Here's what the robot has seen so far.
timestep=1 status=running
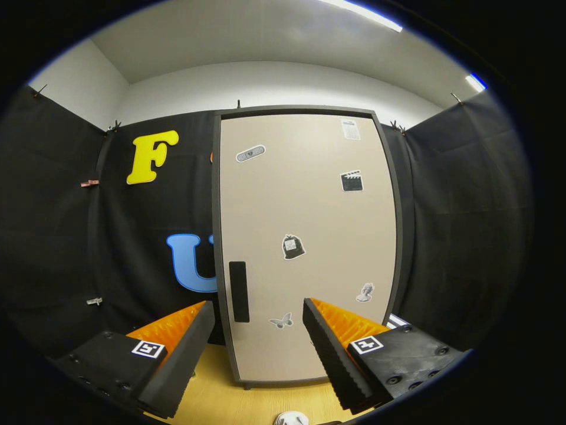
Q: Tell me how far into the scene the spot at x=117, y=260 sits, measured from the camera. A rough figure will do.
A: approximately 0.62 m
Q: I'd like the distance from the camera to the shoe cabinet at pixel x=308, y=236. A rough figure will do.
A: approximately 0.34 m
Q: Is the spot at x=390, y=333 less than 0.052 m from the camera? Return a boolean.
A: false
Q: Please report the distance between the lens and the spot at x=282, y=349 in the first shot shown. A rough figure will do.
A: approximately 0.33 m
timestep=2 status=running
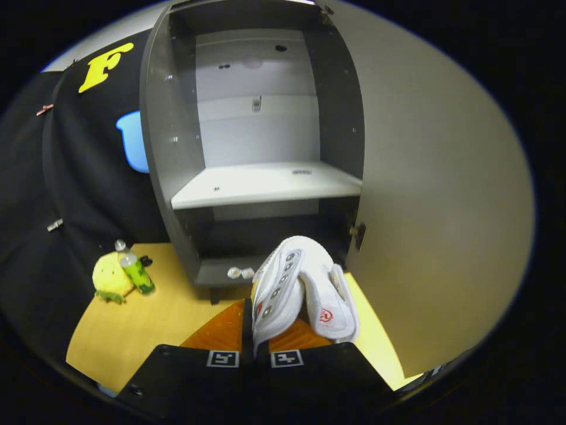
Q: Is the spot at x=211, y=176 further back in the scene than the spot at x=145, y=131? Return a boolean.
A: true
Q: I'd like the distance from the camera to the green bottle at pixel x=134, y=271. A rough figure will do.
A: approximately 0.37 m
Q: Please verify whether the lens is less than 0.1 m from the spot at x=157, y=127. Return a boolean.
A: false
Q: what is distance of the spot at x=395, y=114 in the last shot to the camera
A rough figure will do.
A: approximately 0.21 m
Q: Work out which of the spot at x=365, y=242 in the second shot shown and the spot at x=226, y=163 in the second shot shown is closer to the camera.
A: the spot at x=365, y=242 in the second shot shown
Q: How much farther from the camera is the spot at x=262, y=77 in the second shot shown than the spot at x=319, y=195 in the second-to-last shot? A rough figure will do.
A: 0.06 m
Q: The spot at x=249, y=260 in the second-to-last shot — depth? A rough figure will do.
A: approximately 0.34 m
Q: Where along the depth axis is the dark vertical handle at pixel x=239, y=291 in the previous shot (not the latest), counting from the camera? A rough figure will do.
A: approximately 0.33 m
